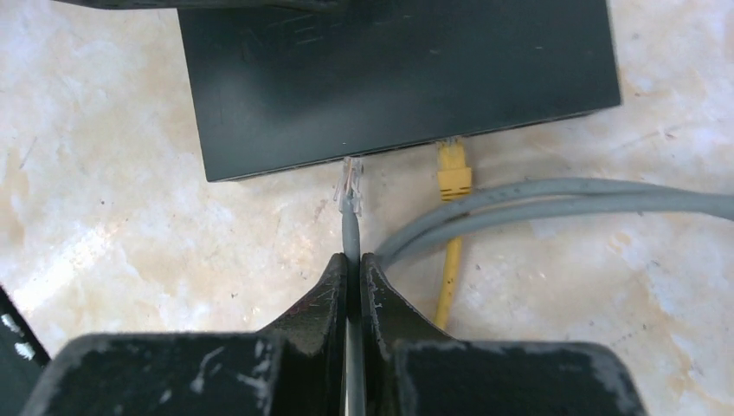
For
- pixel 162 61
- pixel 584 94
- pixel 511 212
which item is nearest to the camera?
pixel 584 94

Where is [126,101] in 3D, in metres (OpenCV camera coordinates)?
(-0.119, -0.054, 0.183)

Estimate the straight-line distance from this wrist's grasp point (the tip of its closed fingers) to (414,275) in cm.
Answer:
3.2

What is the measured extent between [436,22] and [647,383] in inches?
6.69

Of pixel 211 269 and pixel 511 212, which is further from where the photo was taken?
pixel 211 269

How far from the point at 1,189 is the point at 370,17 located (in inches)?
8.36

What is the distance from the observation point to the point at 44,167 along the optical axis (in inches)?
7.55

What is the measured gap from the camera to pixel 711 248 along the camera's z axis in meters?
0.149

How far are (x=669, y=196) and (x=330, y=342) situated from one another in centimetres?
14.7

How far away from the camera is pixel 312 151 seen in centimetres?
14.6

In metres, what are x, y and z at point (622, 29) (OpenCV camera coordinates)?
(0.103, -0.073, 0.149)

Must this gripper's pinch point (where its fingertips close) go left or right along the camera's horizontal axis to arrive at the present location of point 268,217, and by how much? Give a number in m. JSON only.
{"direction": "left", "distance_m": 0.042}

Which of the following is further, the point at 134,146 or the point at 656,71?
the point at 134,146

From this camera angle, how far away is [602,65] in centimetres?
12.7

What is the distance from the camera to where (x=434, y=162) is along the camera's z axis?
0.163 meters

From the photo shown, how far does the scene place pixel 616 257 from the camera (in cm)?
15.5

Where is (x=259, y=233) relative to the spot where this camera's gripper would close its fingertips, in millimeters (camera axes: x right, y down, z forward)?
(-47, -10, 28)

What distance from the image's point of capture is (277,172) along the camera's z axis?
169 mm

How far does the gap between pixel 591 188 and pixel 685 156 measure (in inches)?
1.59

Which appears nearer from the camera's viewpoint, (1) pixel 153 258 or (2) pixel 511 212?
(2) pixel 511 212

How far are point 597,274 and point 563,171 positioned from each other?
0.046 m

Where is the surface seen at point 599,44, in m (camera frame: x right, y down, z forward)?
(0.079, -0.057, 0.127)

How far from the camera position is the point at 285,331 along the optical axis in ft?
0.247

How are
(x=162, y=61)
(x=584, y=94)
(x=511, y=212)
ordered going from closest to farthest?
(x=584, y=94)
(x=511, y=212)
(x=162, y=61)

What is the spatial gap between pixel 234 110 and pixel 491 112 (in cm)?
9.9

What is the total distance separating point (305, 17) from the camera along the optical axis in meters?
0.141

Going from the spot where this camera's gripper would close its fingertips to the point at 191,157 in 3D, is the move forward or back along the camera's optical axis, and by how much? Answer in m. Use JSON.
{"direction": "forward", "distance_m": 0.030}
